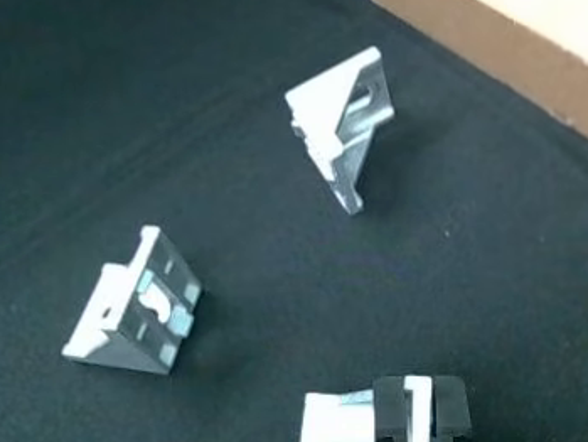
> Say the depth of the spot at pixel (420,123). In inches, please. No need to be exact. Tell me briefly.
The spot at pixel (420,123) sits about 11 inches away.
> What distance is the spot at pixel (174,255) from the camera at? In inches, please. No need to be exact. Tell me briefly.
Maybe 9 inches.
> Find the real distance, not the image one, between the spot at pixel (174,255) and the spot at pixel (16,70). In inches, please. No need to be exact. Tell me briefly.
Around 7 inches.
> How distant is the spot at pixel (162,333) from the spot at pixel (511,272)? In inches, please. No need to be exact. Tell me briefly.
Approximately 5 inches.
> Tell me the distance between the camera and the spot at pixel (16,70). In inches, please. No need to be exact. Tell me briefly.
Estimated at 14 inches.
